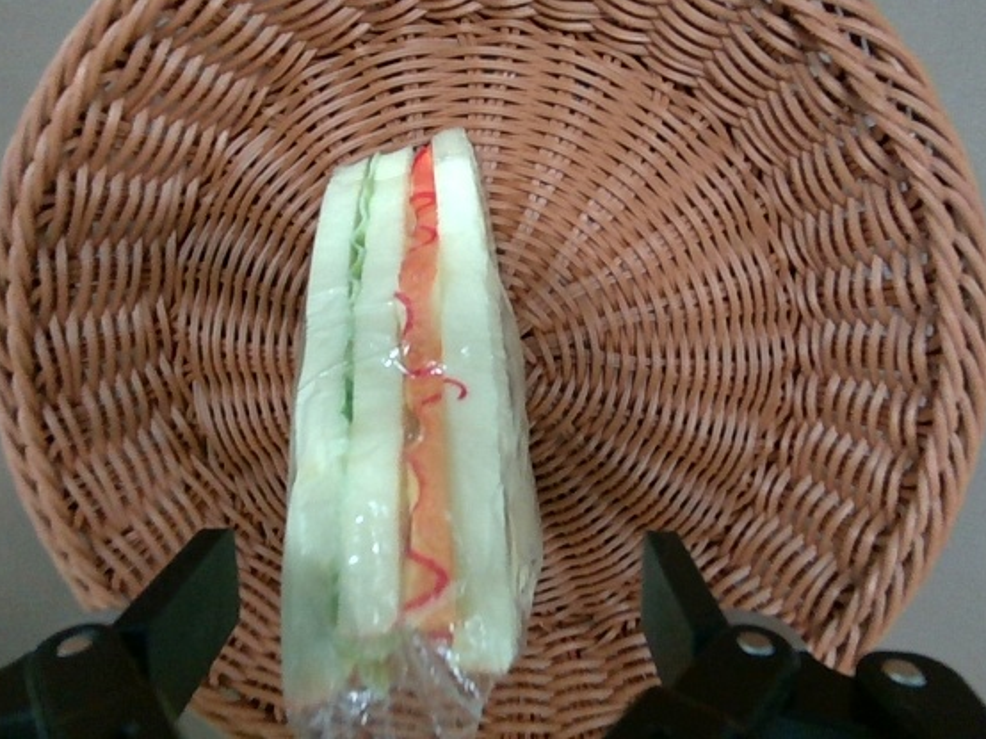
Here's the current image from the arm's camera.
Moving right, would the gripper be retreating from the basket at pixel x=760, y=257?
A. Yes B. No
B.
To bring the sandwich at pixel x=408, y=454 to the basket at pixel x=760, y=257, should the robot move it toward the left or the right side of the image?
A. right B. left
A.
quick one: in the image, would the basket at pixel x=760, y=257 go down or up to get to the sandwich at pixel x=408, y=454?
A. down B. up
A.
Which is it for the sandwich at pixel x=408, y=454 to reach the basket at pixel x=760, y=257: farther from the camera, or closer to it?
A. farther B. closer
A.
